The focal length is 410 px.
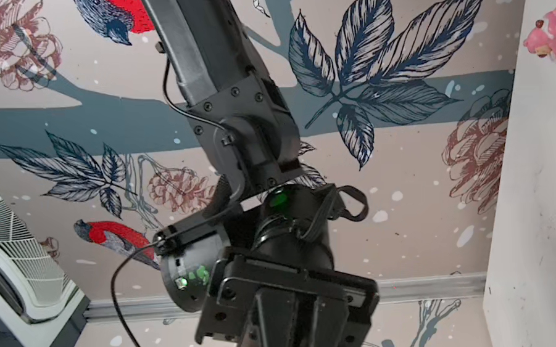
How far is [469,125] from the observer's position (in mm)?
714

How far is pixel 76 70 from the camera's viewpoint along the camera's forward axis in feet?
2.564

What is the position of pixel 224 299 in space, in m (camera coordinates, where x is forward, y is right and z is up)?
(0.257, -0.028, -0.069)

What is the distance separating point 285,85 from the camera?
2.400ft

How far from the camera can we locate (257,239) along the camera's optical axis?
0.306 meters

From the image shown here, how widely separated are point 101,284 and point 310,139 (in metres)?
0.623

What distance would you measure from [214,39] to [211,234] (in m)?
0.133

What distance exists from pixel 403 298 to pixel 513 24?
0.624 meters

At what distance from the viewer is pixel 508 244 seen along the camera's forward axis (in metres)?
0.652

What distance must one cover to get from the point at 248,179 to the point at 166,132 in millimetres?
533

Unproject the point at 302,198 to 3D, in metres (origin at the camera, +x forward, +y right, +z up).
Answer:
(0.325, 0.021, -0.018)

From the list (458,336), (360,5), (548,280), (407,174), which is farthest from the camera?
(458,336)

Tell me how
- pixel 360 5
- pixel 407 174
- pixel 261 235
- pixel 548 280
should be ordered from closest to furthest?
pixel 261 235 → pixel 548 280 → pixel 360 5 → pixel 407 174

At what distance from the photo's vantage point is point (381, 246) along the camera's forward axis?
90.3 cm

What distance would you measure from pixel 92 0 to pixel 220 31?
1.545 ft

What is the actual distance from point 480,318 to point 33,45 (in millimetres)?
954

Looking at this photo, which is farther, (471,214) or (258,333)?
(471,214)

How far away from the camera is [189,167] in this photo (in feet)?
2.788

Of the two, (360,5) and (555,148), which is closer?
(555,148)

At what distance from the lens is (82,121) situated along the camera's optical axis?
2.732ft

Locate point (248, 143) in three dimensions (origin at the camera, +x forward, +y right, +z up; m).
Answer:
(0.309, -0.017, 0.019)

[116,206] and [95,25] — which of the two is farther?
[116,206]

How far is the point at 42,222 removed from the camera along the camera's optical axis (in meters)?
0.994
